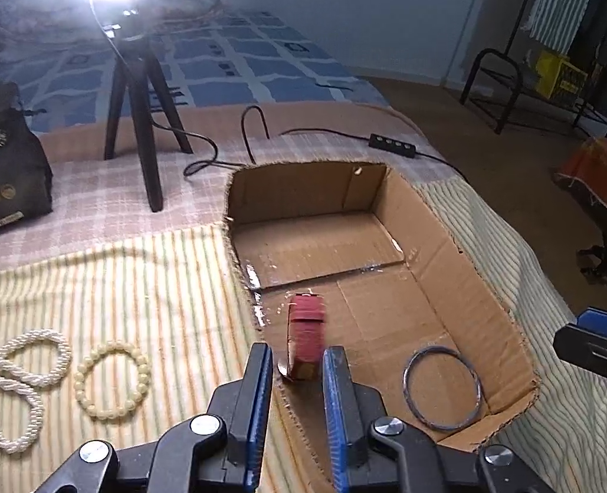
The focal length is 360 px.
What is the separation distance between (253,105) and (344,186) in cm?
27.4

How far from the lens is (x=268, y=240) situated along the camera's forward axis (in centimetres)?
33.2

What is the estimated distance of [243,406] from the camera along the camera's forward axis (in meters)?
0.085

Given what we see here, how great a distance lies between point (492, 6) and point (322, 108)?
6.353 feet

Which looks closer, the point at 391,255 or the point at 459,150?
the point at 391,255

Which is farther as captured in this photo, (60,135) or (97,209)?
(60,135)

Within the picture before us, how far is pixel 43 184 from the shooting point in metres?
0.304

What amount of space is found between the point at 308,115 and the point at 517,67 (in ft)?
4.905

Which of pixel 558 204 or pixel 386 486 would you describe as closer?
pixel 386 486

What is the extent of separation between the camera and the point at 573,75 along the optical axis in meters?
1.552

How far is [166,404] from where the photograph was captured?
8.60 inches

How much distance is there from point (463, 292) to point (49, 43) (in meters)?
1.144

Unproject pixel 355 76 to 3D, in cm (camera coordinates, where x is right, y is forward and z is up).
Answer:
(12.3, 78.7, 40.0)

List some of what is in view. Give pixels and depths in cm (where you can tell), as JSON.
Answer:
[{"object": "thin metal bangle", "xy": [442, 387]}, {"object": "open cardboard box", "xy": [418, 221], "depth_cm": 32.7}, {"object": "cream bead bracelet", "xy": [113, 381]}, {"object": "pearl necklace", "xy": [22, 389]}, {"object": "striped bedcover", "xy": [153, 280], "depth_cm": 28.6}, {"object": "red watch", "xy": [303, 331], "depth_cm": 21.5}]

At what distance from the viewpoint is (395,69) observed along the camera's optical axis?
1.843 meters

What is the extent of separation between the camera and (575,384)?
0.277m

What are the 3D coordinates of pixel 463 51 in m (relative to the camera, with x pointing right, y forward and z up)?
(0.968, 1.826, 1.189)

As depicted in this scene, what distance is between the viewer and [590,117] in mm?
1885
